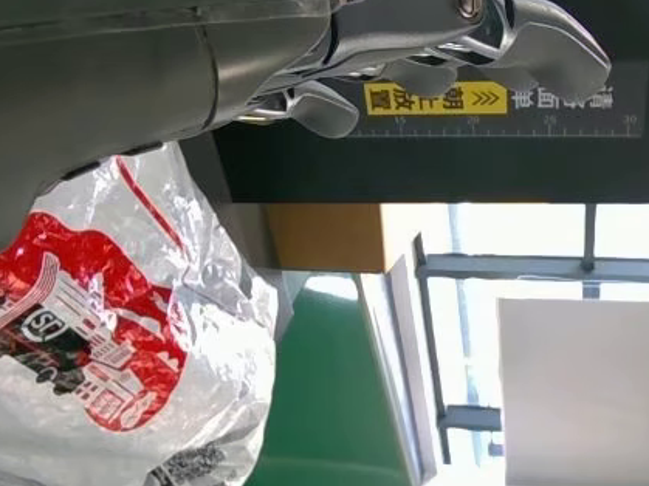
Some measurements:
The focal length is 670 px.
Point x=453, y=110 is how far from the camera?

The photo places point x=453, y=110 at a depth of 16.4 in.

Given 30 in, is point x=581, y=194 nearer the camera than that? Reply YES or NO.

YES

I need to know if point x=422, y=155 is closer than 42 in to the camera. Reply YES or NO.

YES

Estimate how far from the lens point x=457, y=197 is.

The depth at point x=457, y=197 is 17.4 in.

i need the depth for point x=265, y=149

By my estimate, point x=265, y=149 is 18.8 in from the camera.

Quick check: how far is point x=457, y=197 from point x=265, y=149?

The distance separating point x=457, y=197 and point x=265, y=149 is roughly 5.4 in.

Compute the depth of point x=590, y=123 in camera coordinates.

By my estimate, point x=590, y=123 is 15.3 in from the camera.

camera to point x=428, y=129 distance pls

The photo places point x=428, y=129 at a depth of 16.8 in.

